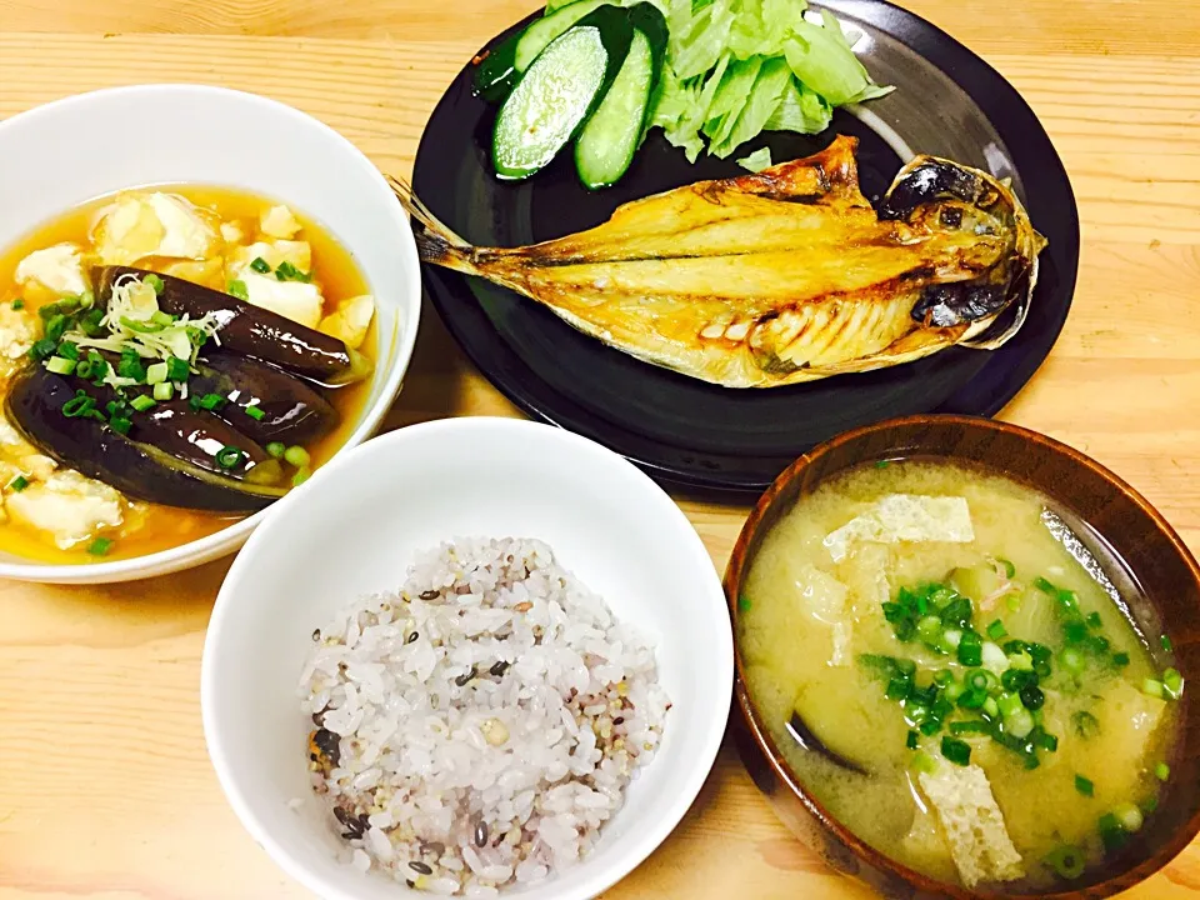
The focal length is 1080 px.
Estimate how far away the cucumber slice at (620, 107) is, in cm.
40.7
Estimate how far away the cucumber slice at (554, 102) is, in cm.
40.6
